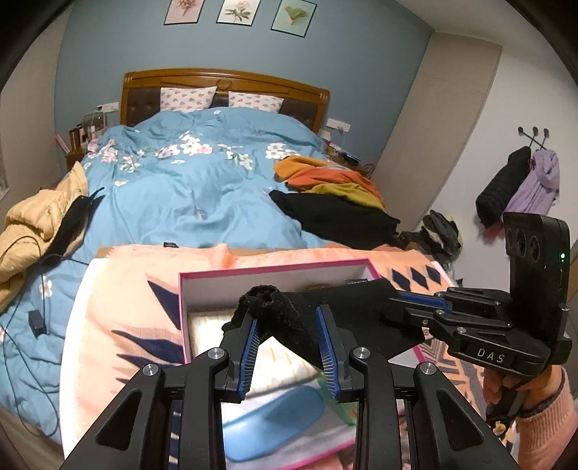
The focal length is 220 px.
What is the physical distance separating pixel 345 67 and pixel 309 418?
2.26m

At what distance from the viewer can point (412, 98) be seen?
5.190ft

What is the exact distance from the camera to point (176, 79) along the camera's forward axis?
114.8 centimetres

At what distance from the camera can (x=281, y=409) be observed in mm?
228

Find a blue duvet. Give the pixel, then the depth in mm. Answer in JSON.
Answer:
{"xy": [188, 188], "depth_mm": 647}

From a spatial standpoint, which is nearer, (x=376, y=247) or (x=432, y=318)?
(x=432, y=318)

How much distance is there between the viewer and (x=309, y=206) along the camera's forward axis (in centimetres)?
77.1

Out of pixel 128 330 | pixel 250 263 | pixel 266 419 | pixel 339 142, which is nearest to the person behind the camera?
pixel 266 419

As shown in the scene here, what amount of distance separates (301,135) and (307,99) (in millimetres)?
554

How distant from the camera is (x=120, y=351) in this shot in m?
0.24

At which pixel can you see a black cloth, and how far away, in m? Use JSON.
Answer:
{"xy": [289, 318], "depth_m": 0.112}

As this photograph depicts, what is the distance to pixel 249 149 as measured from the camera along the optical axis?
1068 mm

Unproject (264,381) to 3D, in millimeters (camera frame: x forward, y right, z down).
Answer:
(264, -34, 170)

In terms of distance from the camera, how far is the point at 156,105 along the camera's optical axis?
1.21 meters

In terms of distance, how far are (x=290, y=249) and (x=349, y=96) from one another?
192.3 centimetres

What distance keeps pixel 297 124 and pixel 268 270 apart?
1.40 meters

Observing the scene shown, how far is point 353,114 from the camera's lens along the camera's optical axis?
1771 mm

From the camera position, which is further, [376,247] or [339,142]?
[339,142]

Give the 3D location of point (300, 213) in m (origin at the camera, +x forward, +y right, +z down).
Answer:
(0.762, 0.034, -0.143)
